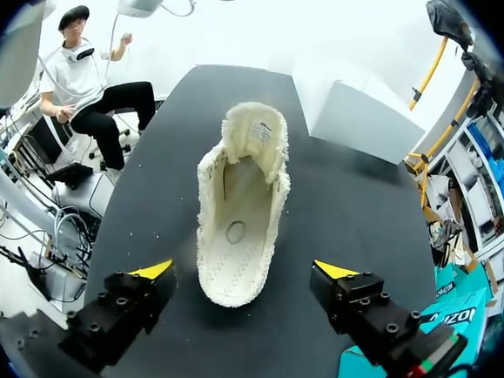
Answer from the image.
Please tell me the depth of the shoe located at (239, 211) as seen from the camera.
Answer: I'd estimate 23.1 centimeters.
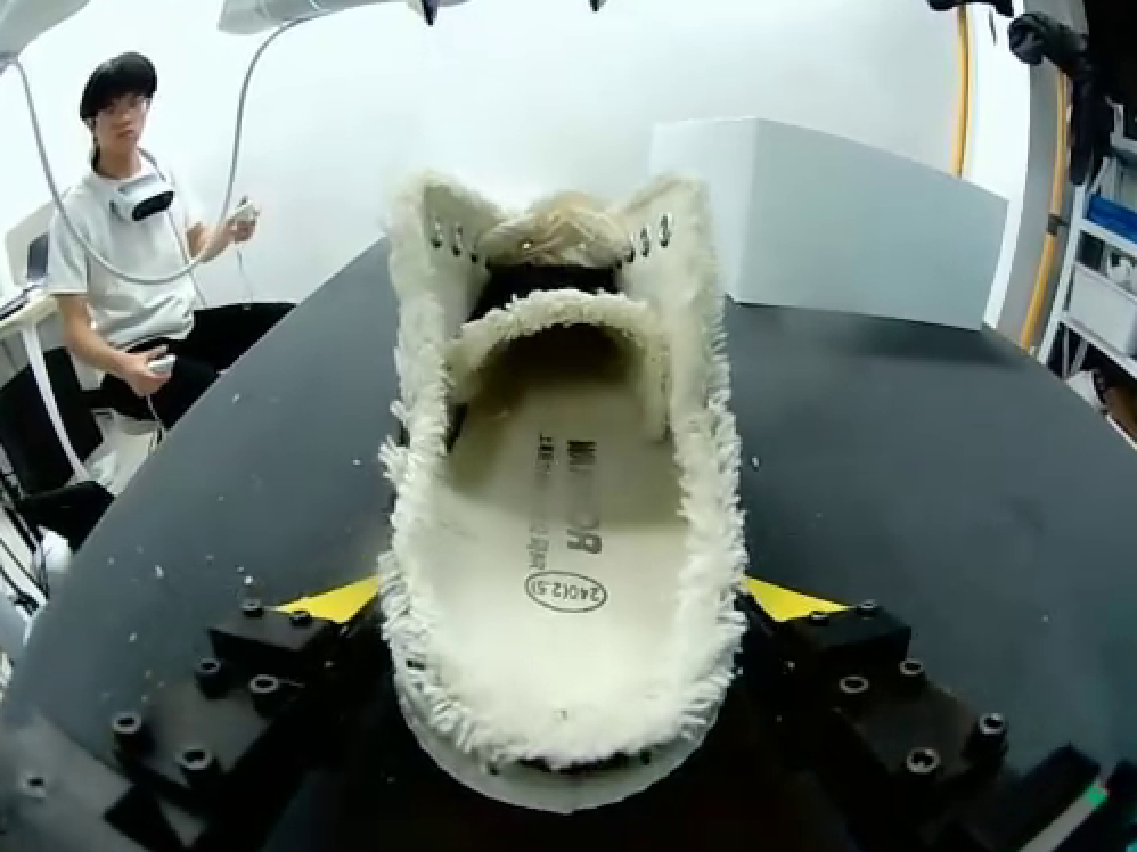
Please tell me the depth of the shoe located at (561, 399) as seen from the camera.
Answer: I'd estimate 16.6 centimeters.
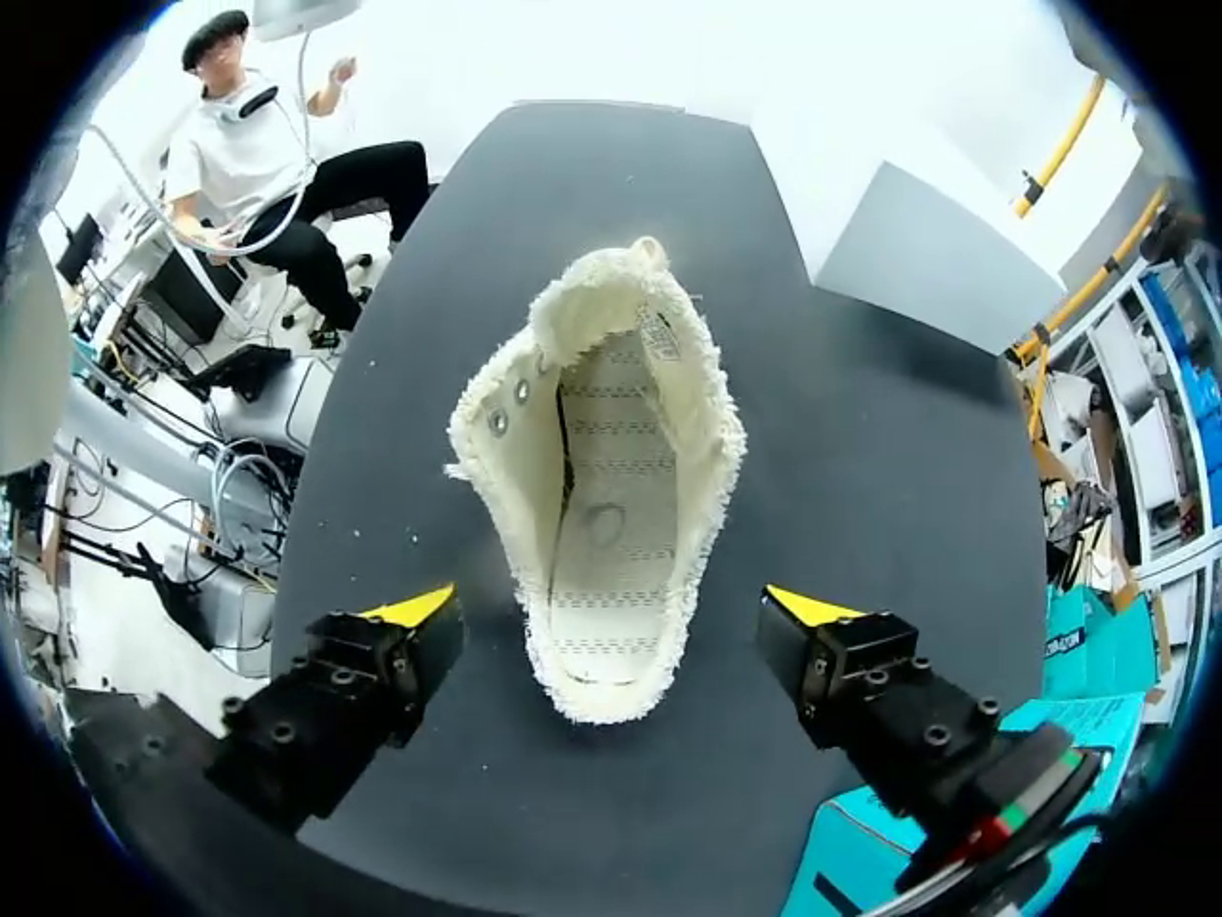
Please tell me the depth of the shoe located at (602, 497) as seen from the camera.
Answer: I'd estimate 21.4 centimeters.
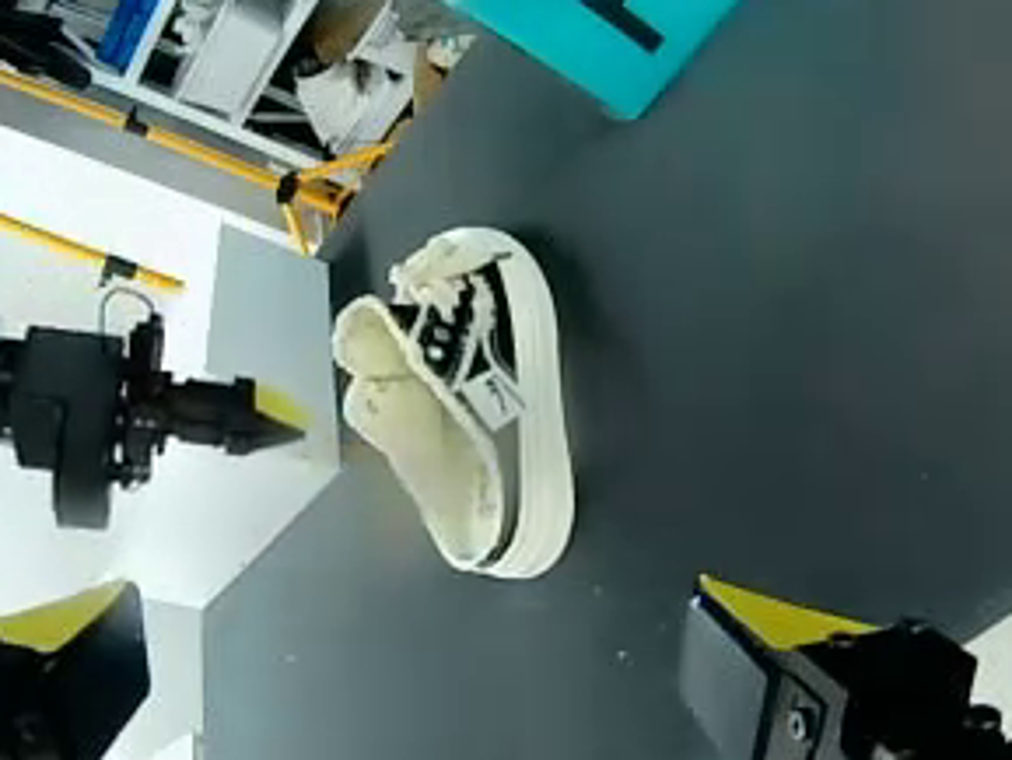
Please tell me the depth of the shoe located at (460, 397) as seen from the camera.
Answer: I'd estimate 42.0 centimeters.
